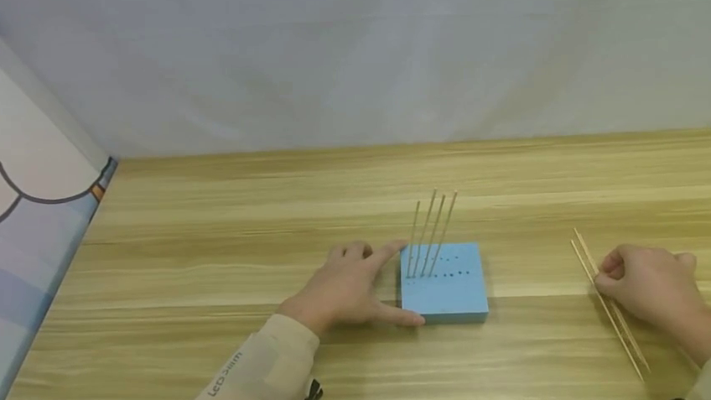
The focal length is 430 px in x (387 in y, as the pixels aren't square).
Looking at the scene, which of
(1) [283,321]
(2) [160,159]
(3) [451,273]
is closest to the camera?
(1) [283,321]

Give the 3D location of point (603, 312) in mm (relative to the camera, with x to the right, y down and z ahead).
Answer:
(298, 149, 493)

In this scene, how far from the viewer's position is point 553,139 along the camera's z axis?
653mm

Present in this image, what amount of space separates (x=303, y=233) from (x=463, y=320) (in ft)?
0.867

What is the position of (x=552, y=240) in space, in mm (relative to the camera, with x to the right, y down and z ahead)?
(266, 60, 561)

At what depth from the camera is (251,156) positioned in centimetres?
72.1

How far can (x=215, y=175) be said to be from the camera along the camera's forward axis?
69.9 cm

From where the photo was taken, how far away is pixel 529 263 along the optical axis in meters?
0.543

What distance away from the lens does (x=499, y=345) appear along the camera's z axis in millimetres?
489

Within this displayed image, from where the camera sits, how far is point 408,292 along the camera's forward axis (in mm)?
502

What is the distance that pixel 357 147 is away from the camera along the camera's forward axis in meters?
0.708

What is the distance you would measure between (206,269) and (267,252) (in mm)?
85

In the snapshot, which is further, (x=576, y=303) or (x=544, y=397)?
(x=576, y=303)

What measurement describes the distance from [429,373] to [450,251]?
0.518ft

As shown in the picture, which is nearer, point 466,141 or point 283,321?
point 283,321

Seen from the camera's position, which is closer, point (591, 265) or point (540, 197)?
point (591, 265)

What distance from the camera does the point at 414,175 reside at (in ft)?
2.157

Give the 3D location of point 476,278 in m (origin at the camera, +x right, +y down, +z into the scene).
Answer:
(0.143, 0.103, 0.496)

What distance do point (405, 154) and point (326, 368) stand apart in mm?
373

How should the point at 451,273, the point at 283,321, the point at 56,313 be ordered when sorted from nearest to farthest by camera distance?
the point at 283,321
the point at 451,273
the point at 56,313

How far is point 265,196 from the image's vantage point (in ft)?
2.167

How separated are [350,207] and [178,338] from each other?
298 mm

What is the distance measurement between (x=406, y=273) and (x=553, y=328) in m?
0.189
